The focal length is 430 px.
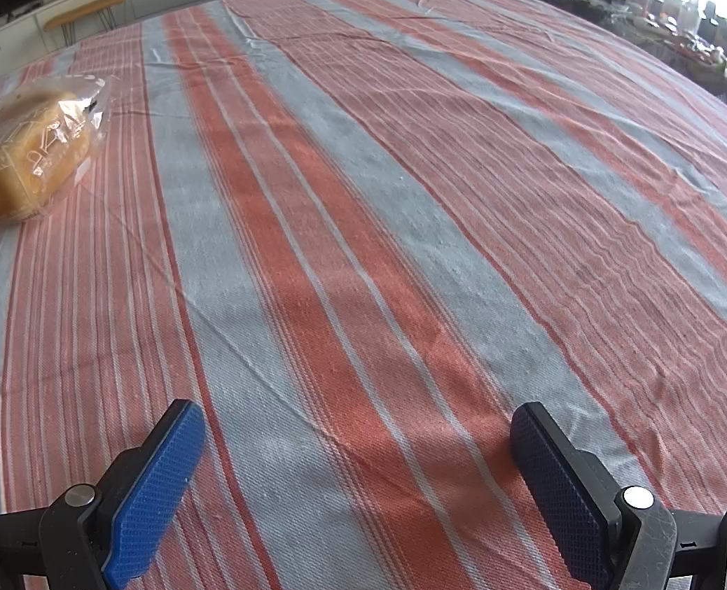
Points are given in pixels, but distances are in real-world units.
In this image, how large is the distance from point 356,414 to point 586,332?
3.40 inches

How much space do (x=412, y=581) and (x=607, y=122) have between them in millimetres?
285

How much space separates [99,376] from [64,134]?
0.144 m

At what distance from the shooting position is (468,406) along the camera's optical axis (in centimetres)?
12.4

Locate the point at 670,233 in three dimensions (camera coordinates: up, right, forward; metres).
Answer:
(0.030, 0.154, 0.174)

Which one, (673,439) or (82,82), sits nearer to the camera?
(673,439)

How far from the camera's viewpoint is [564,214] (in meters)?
0.179

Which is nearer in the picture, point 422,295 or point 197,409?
point 197,409

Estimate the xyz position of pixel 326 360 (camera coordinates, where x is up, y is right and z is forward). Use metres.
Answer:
(-0.020, -0.011, 0.134)

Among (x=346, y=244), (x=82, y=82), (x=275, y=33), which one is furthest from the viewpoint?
(x=275, y=33)

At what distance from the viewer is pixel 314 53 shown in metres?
0.295

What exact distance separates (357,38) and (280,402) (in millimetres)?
317

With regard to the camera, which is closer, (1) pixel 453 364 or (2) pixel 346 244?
(1) pixel 453 364

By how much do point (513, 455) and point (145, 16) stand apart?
2.912 metres

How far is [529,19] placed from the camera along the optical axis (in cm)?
39.8

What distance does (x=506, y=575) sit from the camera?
92 mm

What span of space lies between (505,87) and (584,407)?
229 millimetres

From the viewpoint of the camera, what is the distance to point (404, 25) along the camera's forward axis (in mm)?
346

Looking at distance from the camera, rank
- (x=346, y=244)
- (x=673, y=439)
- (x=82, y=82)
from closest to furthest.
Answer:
(x=673, y=439), (x=346, y=244), (x=82, y=82)

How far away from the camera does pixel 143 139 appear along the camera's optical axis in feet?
0.730

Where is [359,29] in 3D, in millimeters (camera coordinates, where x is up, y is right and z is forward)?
(239, -2, 335)

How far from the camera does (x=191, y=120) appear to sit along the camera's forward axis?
0.765ft

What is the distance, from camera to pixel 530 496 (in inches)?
4.16
